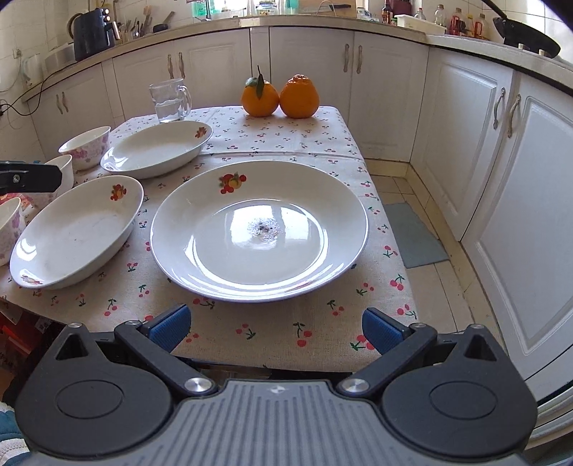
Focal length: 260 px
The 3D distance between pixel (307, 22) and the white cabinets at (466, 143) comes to 814 millimetres.
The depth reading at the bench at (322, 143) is 407 millimetres.
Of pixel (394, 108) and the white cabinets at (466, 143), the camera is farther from pixel (394, 108).
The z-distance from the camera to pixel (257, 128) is 460 millimetres.
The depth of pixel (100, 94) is 1075 millimetres.
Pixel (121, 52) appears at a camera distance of 903 millimetres.
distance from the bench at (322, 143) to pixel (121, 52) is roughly 1281 millimetres
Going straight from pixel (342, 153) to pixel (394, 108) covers 1031 millimetres.
